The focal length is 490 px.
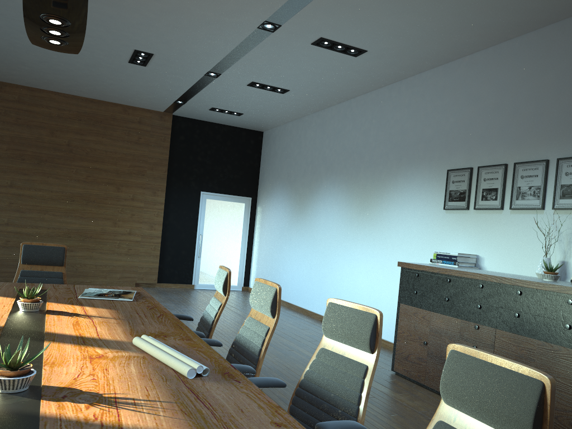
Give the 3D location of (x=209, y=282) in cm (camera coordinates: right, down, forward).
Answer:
(-173, 102, 1112)

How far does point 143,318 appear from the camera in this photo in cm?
318

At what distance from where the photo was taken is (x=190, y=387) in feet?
6.33

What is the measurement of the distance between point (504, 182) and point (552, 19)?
1606mm

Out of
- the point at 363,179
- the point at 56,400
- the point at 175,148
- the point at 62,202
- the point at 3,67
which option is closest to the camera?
the point at 56,400

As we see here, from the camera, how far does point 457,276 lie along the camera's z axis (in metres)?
4.71

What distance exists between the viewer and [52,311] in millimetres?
3137

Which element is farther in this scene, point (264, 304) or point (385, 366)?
point (385, 366)

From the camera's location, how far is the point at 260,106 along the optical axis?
9.15 metres

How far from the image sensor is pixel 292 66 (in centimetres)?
680

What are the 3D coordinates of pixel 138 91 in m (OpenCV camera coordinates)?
(-2.67, -2.62, 8.93)

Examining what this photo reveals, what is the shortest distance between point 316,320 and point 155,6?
210 inches

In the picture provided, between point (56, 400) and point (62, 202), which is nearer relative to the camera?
point (56, 400)

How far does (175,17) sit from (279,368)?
4029 millimetres

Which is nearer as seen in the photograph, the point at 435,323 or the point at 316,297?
the point at 435,323

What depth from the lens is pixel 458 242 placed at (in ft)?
18.8

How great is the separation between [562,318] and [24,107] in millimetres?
9435

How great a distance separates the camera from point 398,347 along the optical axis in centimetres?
540

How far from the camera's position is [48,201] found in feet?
31.3

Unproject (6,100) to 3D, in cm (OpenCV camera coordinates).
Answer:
(-517, -254, 916)

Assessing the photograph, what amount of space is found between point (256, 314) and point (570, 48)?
393cm

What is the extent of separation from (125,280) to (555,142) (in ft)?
27.1

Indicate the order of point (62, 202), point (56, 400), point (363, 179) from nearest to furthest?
point (56, 400) → point (363, 179) → point (62, 202)
